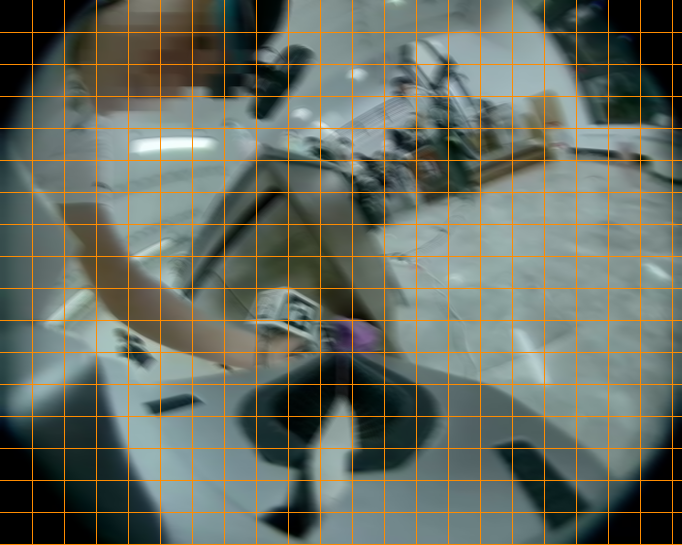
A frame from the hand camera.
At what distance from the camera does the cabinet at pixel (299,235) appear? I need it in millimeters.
295 millimetres.
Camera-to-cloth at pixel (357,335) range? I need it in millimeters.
318 millimetres.
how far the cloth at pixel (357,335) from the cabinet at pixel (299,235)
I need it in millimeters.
231 millimetres.
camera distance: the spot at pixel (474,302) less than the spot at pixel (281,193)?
No.
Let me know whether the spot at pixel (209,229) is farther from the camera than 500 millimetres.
No.
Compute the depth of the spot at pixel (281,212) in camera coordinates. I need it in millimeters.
279 millimetres.
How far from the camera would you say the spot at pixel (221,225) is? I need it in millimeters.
323 millimetres.
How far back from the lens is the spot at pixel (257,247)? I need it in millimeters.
334 millimetres.
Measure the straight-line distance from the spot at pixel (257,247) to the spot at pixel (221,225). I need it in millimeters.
114 millimetres.
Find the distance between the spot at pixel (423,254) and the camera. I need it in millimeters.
1110 millimetres.
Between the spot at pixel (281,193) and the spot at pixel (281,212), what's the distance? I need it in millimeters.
36 millimetres.
